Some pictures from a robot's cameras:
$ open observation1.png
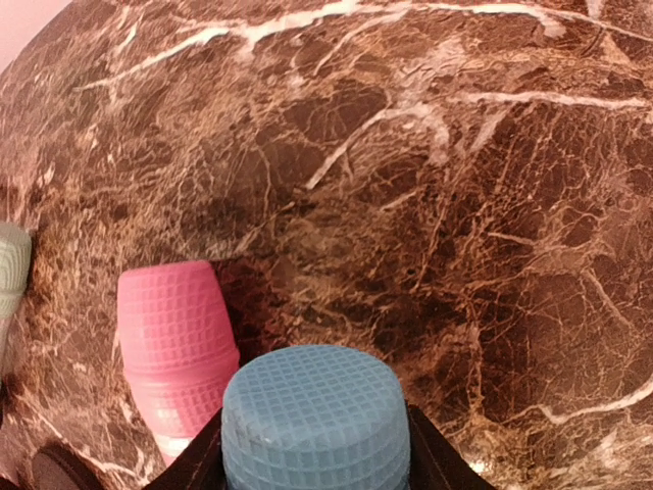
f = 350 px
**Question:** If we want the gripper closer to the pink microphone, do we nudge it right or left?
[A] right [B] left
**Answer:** [B]

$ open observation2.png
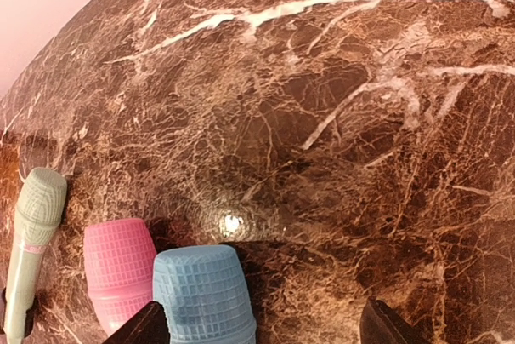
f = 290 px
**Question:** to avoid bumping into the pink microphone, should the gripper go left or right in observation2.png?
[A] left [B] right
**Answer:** [B]

